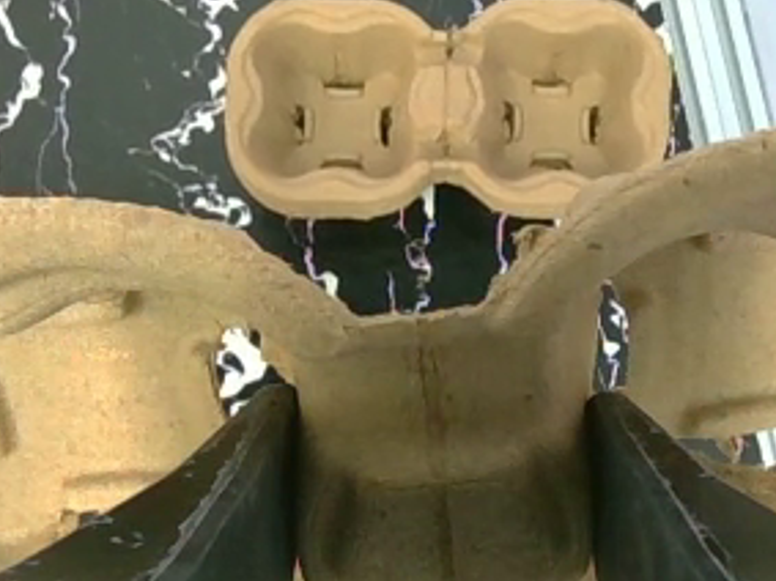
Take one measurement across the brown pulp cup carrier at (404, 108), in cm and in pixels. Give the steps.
Physical size ≈ 21.4 cm
Edges: (226, 108), (667, 108)
Size in pixels = 667 - 226 = 441 px
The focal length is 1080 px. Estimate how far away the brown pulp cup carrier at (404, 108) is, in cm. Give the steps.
Distance from the camera = focal length · physical size / size in pixels = 1080 · 21.4 / 441 = 52.4 cm
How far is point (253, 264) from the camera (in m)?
0.113
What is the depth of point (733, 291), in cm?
15.6
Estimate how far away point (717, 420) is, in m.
0.170
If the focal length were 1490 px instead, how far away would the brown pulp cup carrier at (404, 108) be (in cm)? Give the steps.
Distance from the camera = focal length · physical size / size in pixels = 1490 · 21.4 / 441 = 72.3 cm
